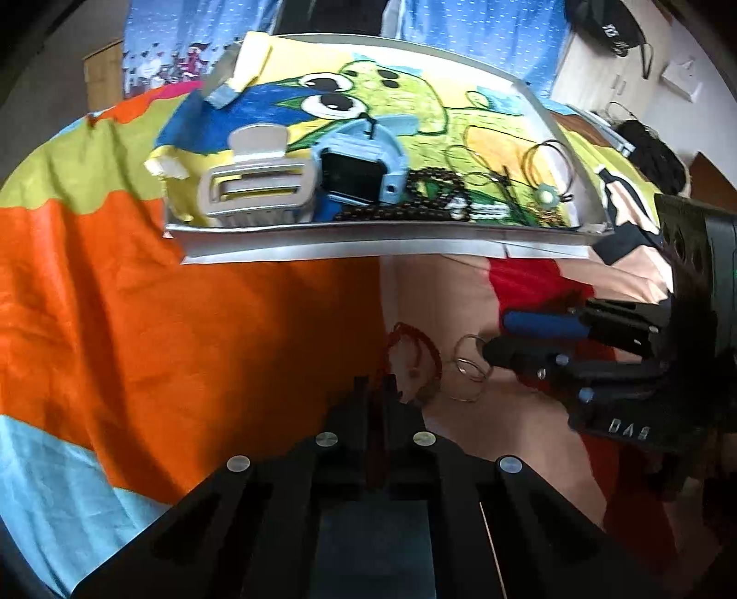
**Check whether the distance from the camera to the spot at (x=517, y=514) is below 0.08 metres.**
yes

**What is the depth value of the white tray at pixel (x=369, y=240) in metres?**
0.16 metres

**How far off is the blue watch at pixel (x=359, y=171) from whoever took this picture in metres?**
0.14 metres

